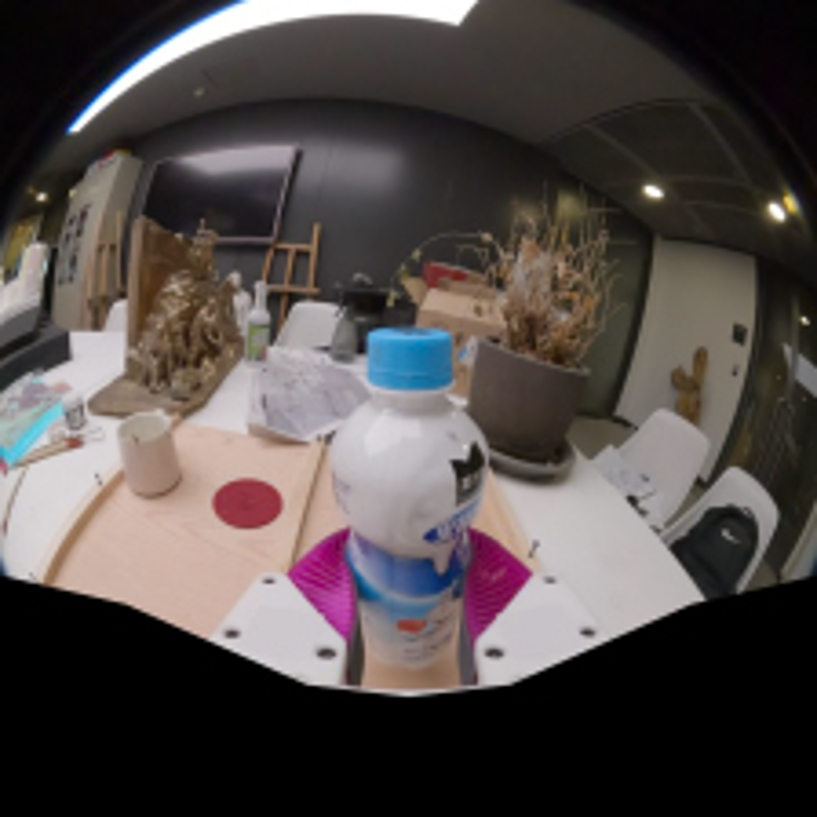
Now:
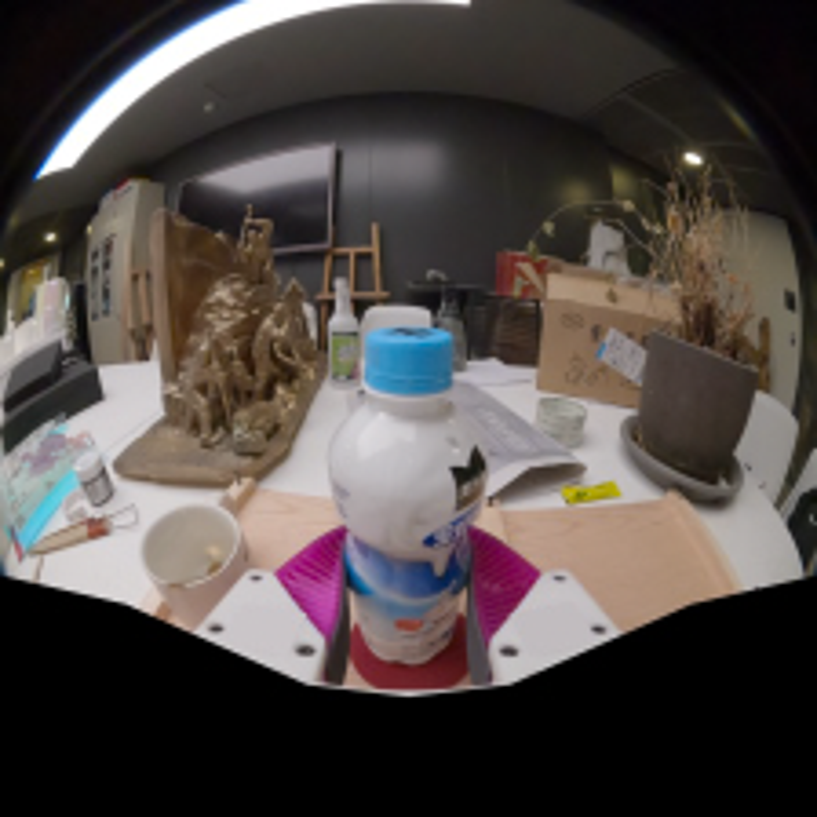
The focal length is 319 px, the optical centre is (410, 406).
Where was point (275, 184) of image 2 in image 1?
[237, 175]
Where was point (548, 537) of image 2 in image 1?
hidden
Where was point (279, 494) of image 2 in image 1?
[195, 426]
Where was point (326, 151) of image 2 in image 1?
[288, 150]
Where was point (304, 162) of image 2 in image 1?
[267, 157]
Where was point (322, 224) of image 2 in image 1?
[271, 219]
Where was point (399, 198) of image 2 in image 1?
[344, 202]
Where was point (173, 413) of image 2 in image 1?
[131, 371]
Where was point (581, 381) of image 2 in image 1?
hidden
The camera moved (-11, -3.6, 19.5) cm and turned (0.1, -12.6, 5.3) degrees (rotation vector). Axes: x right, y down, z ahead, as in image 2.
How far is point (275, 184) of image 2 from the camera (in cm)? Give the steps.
Match in image 1: (237, 175)
Lens distortion: too large to triangulate
Estimated depth ≈ 185.9 cm
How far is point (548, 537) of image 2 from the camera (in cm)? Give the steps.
Match in image 1: hidden, so can't triangulate
Estimated depth ≈ 27.8 cm
